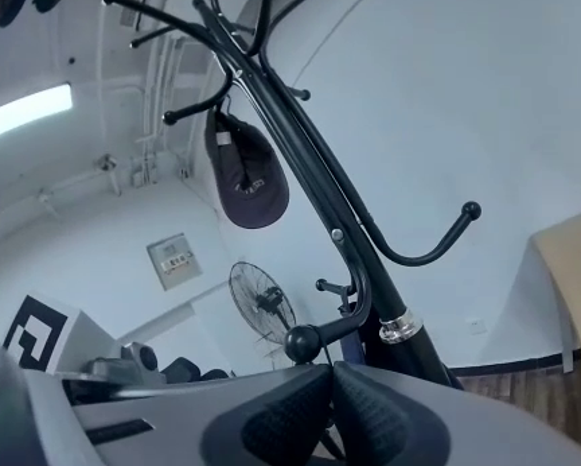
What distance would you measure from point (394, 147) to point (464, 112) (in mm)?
356

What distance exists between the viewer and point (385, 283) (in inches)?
7.63

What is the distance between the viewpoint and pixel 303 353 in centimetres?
11.2

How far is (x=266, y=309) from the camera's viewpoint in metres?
1.934

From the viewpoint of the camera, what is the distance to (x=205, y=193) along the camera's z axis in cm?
276.1

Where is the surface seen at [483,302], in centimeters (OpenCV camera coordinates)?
(93.6, 32.0, 68.7)

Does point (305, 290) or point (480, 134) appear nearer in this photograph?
point (480, 134)

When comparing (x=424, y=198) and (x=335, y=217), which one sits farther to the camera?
(x=424, y=198)

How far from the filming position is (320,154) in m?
0.236

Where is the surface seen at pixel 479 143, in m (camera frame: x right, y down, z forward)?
(0.746, -0.403, 0.598)

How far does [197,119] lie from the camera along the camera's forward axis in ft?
7.418

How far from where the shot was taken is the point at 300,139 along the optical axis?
231mm

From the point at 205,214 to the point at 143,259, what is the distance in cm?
92.3

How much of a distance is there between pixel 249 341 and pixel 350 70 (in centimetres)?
256.1

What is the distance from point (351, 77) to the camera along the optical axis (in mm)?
944

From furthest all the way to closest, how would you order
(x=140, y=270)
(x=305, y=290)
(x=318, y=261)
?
(x=140, y=270)
(x=305, y=290)
(x=318, y=261)

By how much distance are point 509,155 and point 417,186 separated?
0.429 metres

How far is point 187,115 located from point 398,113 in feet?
3.063

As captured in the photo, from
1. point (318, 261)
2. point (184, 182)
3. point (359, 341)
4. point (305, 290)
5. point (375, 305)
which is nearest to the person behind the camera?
point (375, 305)

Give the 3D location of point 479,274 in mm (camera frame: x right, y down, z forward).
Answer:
(876, 170, 691)

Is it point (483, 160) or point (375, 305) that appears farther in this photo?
point (483, 160)

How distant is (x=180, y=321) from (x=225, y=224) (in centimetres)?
121.9

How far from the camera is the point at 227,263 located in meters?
2.511
